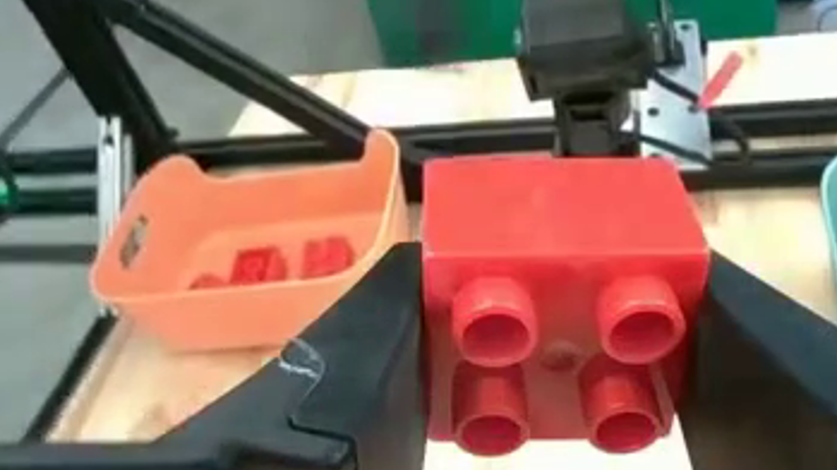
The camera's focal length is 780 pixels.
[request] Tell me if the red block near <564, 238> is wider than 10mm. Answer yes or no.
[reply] Yes.
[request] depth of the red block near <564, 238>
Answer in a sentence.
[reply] Measured from the camera, the red block near <564, 238> is 8.5cm away.
